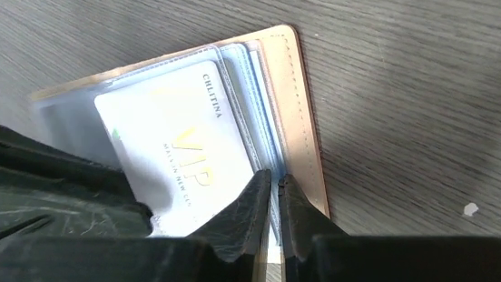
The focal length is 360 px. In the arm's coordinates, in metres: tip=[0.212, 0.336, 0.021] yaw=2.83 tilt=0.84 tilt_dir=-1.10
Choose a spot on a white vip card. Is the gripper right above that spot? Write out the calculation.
White vip card: at (171, 124)
Going straight down, the gripper lands at: (273, 180)
Offset right in the image ≈ -0.032 m
Offset up in the image ≈ 0.024 m
Image right, in the arm's axes = (cos(yaw), sin(yaw)) = (cos(2.83), sin(2.83)) = (-0.952, 0.307)
Image up, in the arm's axes = (-sin(yaw), cos(yaw)) = (-0.307, -0.952)
Move = offset right × image right + offset up × image up = -0.032 × (-0.952, 0.307) + 0.024 × (-0.307, -0.952) = (0.023, -0.033) m
Goal = tip + move = (0.212, 0.336) + (0.023, -0.033) = (0.235, 0.303) m
Length of the move = √(0.023² + (-0.033)²) = 0.040 m
Lined up (within 0.02 m)? 0.040 ≥ 0.02, so no
